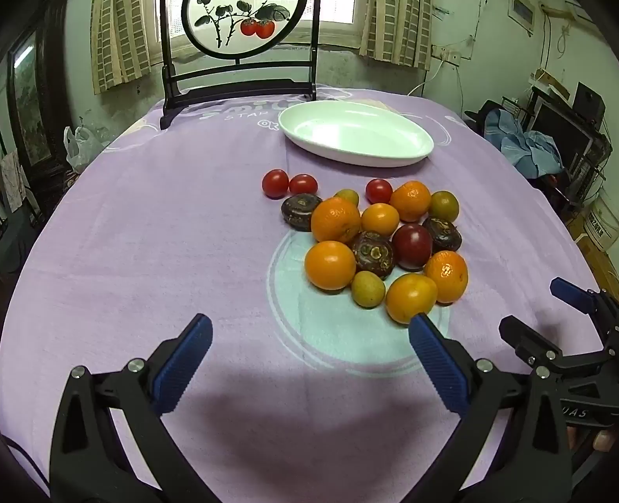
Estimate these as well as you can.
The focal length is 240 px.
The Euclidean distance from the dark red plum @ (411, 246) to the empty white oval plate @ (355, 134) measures 10.5 inches.
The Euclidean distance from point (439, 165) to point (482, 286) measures 8.9 inches.
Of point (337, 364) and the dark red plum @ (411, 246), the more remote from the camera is the dark red plum @ (411, 246).
